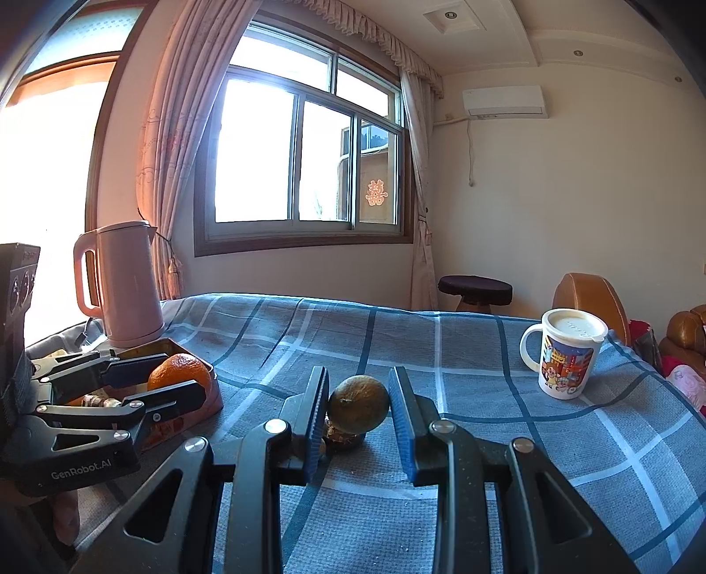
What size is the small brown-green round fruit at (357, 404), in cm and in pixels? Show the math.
Real size ~ 2.5 cm
Endpoints: (334, 389), (382, 421)
Apparent size = sqrt((382 - 334)**2 + (421 - 389)**2) = 58 px
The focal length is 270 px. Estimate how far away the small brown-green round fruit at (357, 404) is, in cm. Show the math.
Distance from the camera = focal length * real size / apparent size = 270 * 2.5 / 58 = 11.6 cm
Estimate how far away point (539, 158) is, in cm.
165.6
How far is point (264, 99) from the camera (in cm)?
118.7
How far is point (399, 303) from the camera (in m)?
2.406
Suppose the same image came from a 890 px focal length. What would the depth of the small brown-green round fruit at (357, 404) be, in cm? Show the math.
Distance from the camera = focal length * real size / apparent size = 890 * 2.5 / 58 = 38.4 cm
